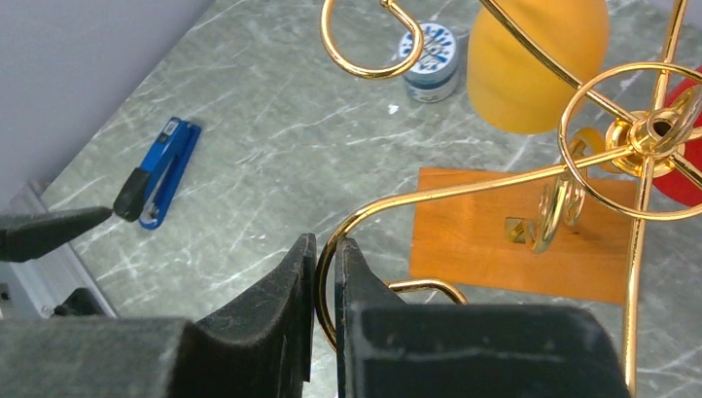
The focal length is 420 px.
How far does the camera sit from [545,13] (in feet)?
0.73

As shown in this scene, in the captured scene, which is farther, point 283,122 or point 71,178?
point 71,178

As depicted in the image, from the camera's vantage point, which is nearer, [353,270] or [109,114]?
[353,270]

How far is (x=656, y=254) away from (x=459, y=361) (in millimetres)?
482

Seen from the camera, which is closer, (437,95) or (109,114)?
(437,95)

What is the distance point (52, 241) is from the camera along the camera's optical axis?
282mm

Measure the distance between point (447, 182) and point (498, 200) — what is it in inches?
2.29

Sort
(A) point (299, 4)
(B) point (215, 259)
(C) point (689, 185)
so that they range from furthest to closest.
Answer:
(A) point (299, 4)
(B) point (215, 259)
(C) point (689, 185)

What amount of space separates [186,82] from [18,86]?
199mm

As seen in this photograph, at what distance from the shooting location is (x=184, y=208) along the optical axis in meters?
0.55

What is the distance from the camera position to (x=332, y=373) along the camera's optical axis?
468 mm

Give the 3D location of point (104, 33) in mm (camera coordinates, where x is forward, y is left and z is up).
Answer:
(549, 328, 220)

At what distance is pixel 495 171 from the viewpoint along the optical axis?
46.6cm

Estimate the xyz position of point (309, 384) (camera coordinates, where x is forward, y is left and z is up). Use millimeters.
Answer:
(471, 46, -207)

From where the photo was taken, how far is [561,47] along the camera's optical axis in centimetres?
23.2

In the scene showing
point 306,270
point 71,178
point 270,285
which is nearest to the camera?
point 270,285

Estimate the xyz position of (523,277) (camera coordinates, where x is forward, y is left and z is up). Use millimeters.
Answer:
(423, -172, -78)

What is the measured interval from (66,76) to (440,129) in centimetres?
49.5

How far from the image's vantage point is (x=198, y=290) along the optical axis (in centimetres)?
52.6

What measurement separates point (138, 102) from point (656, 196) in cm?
65.8

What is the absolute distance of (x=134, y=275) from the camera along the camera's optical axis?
55.3cm

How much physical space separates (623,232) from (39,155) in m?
0.75

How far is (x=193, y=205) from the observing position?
55.1cm
